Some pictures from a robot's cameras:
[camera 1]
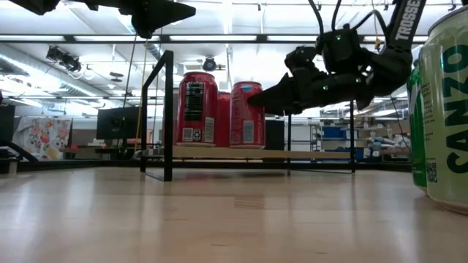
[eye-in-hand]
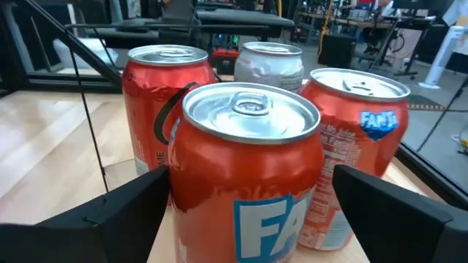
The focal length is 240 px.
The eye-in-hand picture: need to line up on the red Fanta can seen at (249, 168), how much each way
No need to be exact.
5 mm left, 11 mm up
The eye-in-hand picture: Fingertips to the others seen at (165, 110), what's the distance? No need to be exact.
About 79 mm
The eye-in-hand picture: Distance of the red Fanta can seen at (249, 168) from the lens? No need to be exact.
About 91 mm
